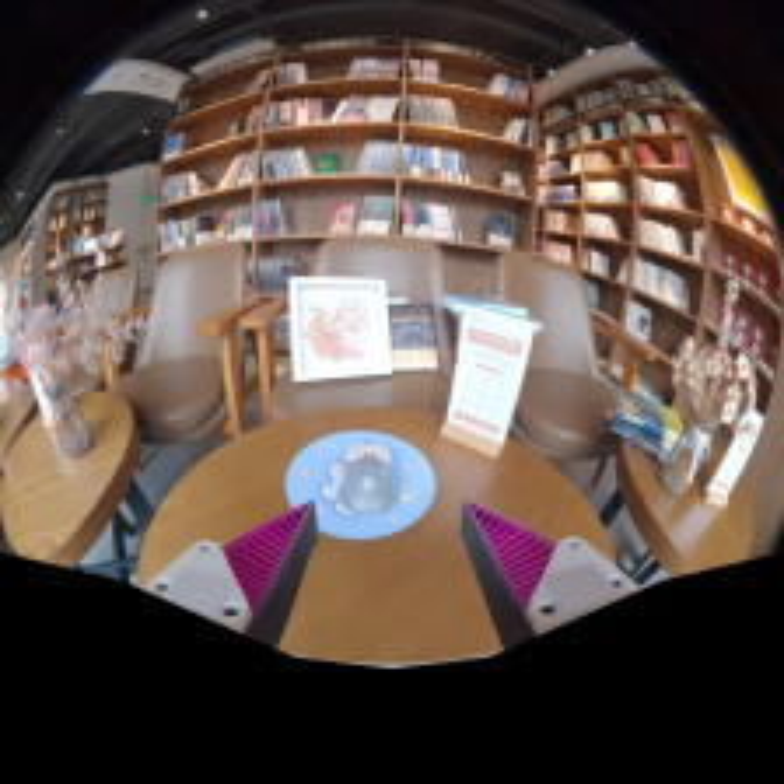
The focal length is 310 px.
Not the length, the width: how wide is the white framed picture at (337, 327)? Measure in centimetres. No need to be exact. 28 centimeters
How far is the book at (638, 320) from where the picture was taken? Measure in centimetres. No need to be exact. 170 centimeters
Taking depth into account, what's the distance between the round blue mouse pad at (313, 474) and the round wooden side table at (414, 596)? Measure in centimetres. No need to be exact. 21 centimeters
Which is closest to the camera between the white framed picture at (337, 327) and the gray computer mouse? the gray computer mouse
